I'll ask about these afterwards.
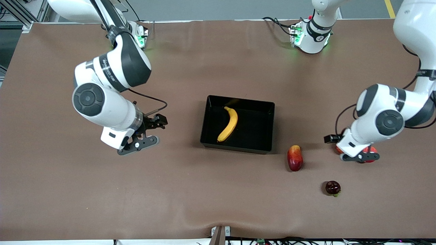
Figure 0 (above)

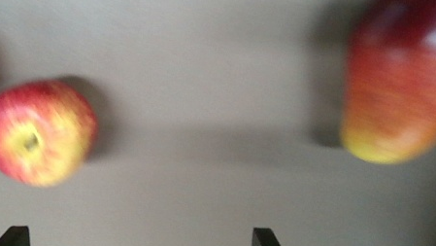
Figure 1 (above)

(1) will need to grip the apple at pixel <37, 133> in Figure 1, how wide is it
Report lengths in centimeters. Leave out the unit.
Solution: 7.4
